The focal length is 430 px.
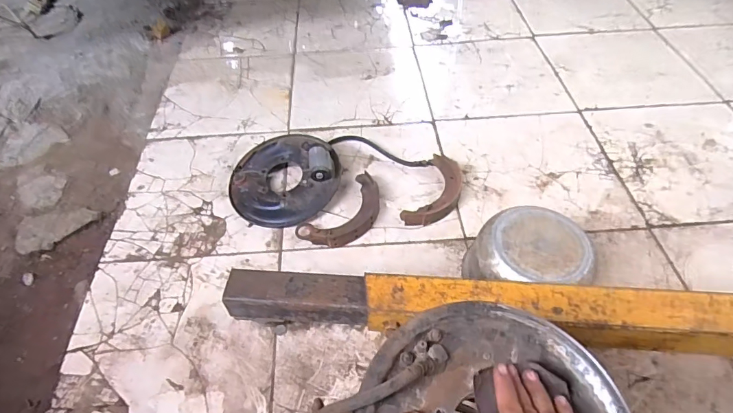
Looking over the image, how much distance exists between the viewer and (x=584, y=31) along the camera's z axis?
57.65 inches

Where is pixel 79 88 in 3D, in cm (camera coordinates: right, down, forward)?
(-91.0, -37.2, 132.4)

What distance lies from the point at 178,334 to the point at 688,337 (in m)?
0.85

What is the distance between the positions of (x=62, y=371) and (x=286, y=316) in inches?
17.39

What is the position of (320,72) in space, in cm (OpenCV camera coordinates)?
(-14.7, -41.5, 134.3)

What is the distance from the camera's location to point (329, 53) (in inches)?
55.75

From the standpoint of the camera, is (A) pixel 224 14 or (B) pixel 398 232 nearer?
(B) pixel 398 232

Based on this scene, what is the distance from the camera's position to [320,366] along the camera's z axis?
30.23 inches

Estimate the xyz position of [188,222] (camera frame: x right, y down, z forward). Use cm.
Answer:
(-42.0, 3.8, 98.9)

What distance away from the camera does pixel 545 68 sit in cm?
134.3

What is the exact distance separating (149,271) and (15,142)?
0.66 m

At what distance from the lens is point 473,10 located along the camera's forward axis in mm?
1596

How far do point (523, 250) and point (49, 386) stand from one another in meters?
0.89

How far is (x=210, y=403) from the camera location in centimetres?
72.6

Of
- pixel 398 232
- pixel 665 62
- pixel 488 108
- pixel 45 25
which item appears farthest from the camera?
pixel 45 25

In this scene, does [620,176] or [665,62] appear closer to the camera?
[620,176]

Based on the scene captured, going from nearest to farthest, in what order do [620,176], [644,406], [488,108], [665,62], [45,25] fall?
1. [644,406]
2. [620,176]
3. [488,108]
4. [665,62]
5. [45,25]

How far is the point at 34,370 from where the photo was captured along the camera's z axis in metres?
0.76

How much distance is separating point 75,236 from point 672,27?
1.85 m

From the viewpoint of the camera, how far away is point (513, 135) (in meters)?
1.15

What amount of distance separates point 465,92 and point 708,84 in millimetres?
683

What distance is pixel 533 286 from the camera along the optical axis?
0.69m

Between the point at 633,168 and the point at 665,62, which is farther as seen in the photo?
the point at 665,62
